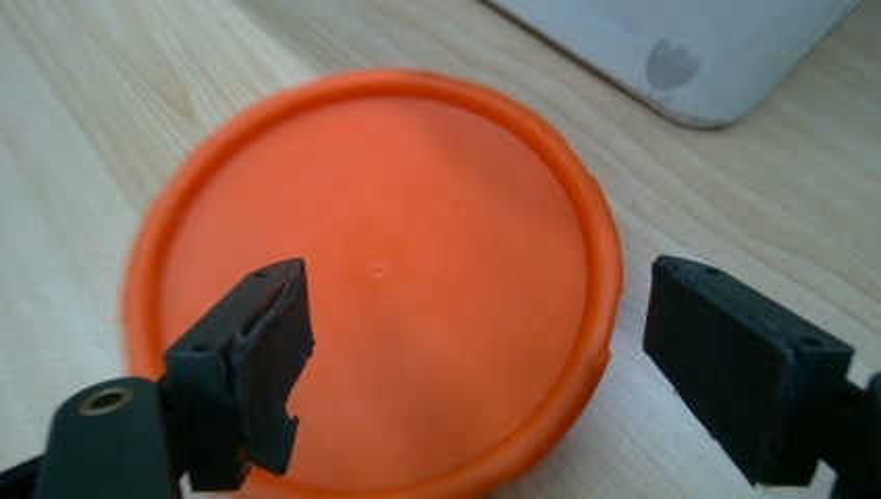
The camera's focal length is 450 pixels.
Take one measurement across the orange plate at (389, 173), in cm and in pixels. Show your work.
Physical size ≈ 15.3 cm
Opposite edges: (127, 283), (620, 283)
Size in pixels = 620 - 127 = 493 px
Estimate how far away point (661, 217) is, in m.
0.16
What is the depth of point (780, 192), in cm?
16.6
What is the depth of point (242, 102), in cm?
19.3
